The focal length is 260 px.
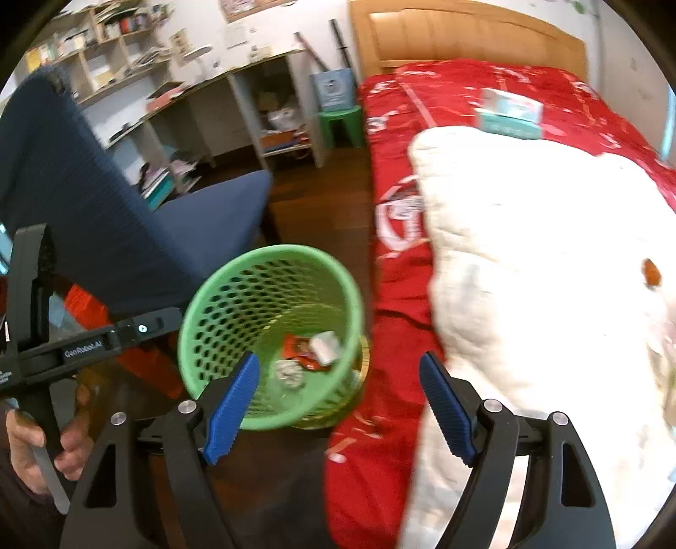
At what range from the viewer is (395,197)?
425 millimetres

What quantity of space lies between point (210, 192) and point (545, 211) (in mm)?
741

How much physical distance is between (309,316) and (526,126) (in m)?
0.65

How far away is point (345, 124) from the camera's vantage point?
4.660 feet

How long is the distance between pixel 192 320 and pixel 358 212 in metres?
0.93

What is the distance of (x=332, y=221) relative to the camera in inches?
44.98

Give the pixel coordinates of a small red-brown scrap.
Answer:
(651, 272)

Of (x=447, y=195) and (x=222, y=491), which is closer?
(x=447, y=195)

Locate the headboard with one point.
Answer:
(464, 30)

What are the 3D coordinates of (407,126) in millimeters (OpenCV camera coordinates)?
(189, -433, 583)

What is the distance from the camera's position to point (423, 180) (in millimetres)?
350

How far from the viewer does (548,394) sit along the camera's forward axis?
0.406 feet

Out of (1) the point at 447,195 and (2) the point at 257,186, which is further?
(2) the point at 257,186

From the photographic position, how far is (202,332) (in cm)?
37.4

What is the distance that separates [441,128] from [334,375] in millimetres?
500

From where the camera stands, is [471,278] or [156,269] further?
[156,269]

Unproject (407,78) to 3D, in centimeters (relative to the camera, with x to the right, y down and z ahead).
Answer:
(33.0, -98.6, 89.7)

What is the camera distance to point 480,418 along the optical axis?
0.07 m

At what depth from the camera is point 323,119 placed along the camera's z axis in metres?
1.40
